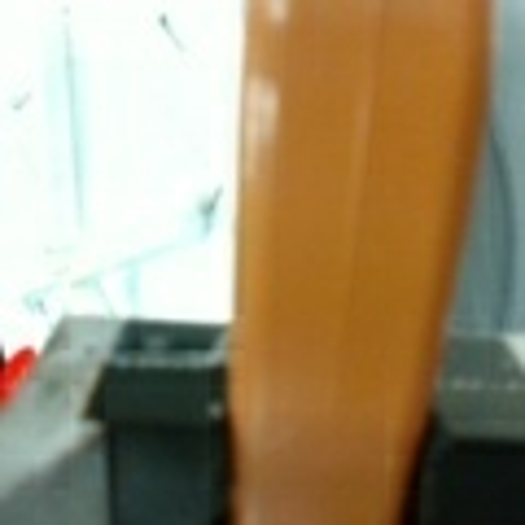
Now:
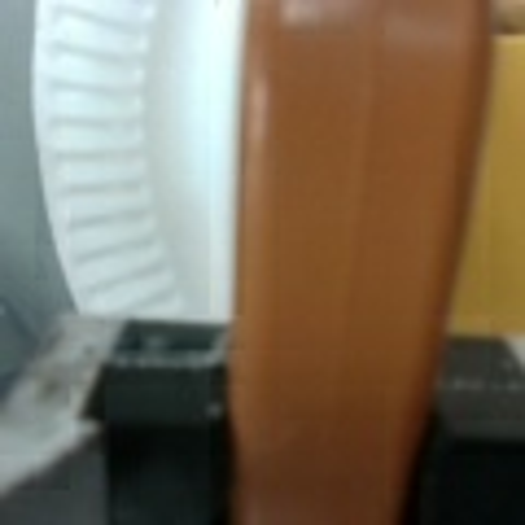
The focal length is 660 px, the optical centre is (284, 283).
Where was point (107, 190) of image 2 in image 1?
out of view
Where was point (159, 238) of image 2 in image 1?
out of view
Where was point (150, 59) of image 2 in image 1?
out of view
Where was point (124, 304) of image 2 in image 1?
out of view
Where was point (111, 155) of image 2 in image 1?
out of view
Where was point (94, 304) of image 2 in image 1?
out of view
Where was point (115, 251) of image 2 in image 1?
out of view
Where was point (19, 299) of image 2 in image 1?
out of view
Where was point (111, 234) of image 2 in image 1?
out of view
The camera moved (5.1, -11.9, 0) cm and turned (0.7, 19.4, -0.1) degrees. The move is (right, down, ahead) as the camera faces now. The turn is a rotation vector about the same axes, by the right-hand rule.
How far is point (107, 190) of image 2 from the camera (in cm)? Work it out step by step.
In image 1: out of view, so can't triangulate
Estimated depth ≈ 17.5 cm
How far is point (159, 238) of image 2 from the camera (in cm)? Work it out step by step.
In image 1: out of view, so can't triangulate
Estimated depth ≈ 17.6 cm
